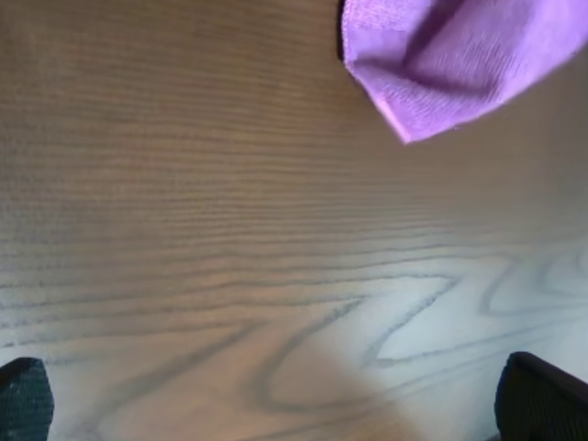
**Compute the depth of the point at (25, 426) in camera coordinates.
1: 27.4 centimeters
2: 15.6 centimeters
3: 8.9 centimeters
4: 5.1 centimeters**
3

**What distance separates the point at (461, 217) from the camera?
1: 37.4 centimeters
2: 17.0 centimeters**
1

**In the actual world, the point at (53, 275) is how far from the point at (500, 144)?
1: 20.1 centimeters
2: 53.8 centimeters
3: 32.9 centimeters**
3

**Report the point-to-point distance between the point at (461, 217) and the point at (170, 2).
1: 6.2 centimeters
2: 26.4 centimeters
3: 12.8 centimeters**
2

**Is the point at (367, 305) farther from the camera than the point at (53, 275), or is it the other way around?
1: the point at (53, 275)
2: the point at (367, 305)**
2

